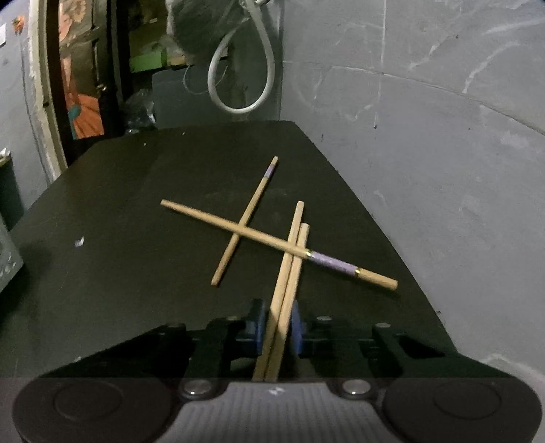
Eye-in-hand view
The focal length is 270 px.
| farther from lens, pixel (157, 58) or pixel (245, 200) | Pixel (157, 58). |
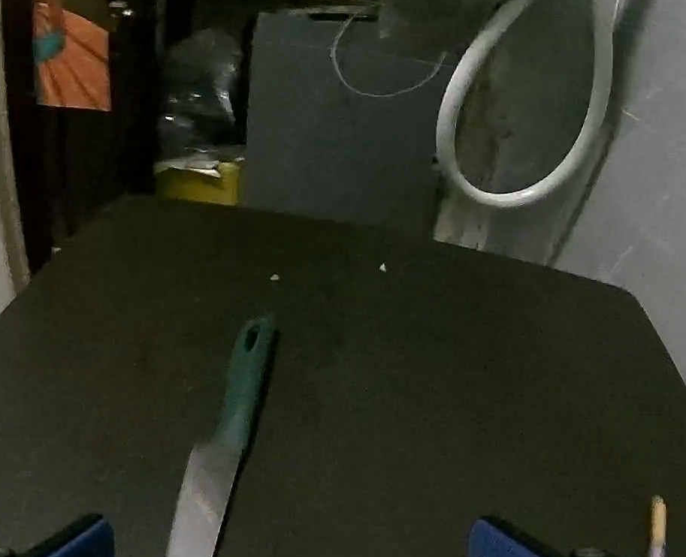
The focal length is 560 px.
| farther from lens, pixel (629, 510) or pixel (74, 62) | Pixel (74, 62). |
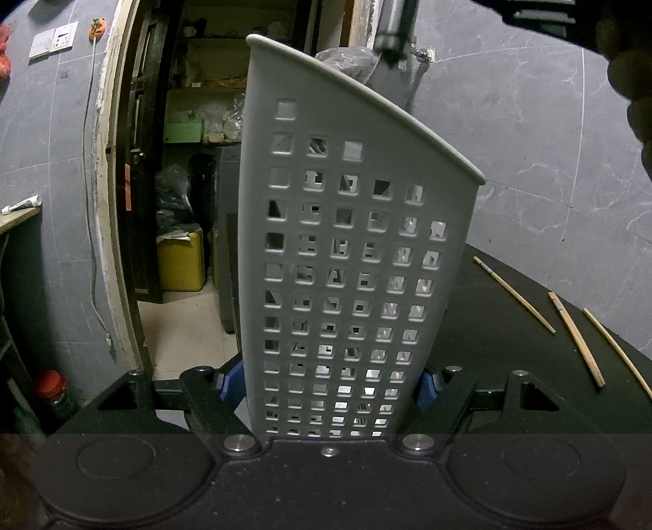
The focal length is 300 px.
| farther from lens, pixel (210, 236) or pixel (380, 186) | Pixel (210, 236). |
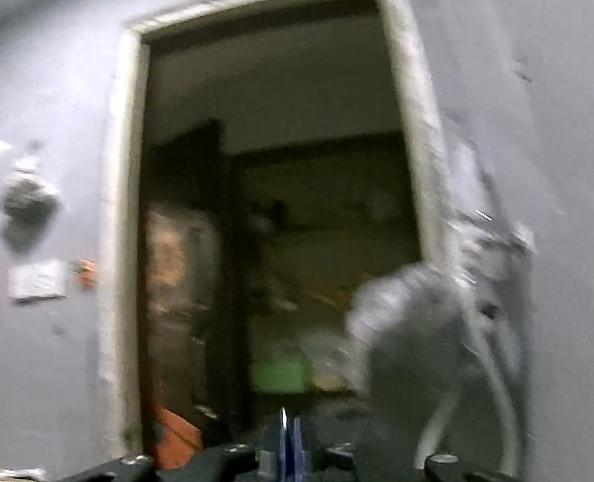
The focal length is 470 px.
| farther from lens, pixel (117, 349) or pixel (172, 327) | Pixel (172, 327). |
